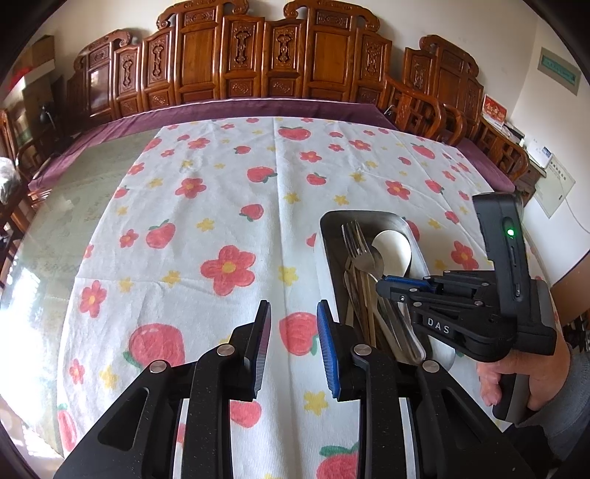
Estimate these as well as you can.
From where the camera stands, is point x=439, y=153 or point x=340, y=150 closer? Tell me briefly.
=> The nearer to the camera, of point x=439, y=153 and point x=340, y=150, is point x=340, y=150.
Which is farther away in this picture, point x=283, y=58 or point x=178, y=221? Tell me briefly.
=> Seen from the camera, of point x=283, y=58 and point x=178, y=221 the further one is point x=283, y=58.
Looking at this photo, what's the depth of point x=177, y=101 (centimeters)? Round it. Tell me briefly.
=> The distance between the lens and point x=177, y=101 is 94 centimetres.
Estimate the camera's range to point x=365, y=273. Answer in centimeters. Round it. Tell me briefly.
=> Along the camera's viewing axis, point x=365, y=273 is 26 centimetres out.
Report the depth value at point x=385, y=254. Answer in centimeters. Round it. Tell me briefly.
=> Point x=385, y=254 has a depth from the camera of 28 centimetres.
